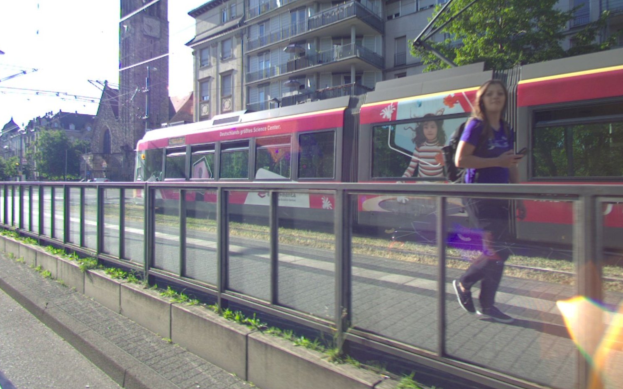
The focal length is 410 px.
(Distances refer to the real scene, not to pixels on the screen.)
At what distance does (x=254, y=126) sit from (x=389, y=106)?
15.1ft

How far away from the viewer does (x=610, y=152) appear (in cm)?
613

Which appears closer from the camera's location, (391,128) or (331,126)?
(391,128)

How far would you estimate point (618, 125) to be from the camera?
6.17 m

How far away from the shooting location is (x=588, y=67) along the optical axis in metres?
6.49

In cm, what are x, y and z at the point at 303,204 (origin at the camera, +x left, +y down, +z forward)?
(20, 24, 1060)

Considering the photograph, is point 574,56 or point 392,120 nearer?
point 574,56

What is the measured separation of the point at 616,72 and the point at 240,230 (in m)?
8.57

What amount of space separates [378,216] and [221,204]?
586 cm

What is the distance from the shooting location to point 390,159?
8.77 meters

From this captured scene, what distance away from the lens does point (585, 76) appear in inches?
249

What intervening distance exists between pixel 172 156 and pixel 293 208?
6.64 meters

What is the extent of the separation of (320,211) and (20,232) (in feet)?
19.6

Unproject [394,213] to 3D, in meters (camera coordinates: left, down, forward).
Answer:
(-1.75, 0.39, 8.68)

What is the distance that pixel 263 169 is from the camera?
1376 cm

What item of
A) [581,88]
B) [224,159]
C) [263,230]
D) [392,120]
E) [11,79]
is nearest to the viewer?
[581,88]

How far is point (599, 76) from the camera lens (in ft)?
20.4

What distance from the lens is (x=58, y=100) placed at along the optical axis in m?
23.9

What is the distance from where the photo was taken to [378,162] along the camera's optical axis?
906cm

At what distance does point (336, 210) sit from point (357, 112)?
90.9 inches

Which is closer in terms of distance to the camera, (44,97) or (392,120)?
(392,120)

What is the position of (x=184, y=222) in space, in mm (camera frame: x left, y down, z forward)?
(4023, 849, 13337)

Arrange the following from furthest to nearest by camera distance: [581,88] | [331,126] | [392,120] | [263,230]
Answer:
[263,230] > [331,126] > [392,120] > [581,88]
